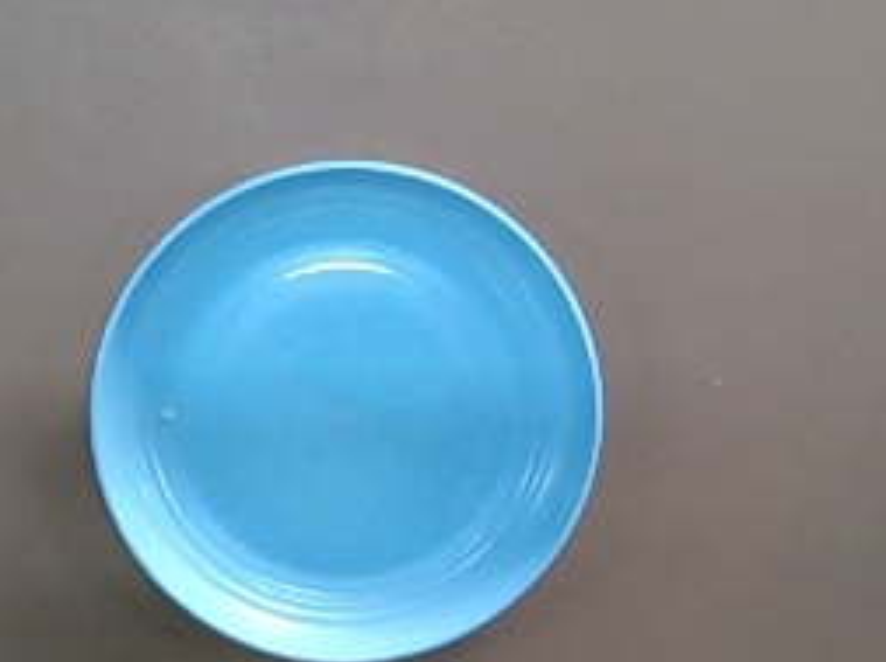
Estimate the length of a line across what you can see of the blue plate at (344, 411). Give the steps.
Actual span: about 20.0 cm
Edges: (89, 413), (604, 413)
Span in pixels = 604 - 89 = 515 px
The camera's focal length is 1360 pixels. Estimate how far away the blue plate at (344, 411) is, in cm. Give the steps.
Distance = focal length * actual span / span in pixels = 1360 * 20.0 / 515 = 52.8 cm
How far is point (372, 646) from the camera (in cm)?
54.0
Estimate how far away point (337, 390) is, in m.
0.54
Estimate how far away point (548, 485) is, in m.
0.54
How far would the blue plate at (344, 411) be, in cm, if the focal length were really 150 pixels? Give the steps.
Distance = focal length * actual span / span in pixels = 150 * 20.0 / 515 = 5.8 cm
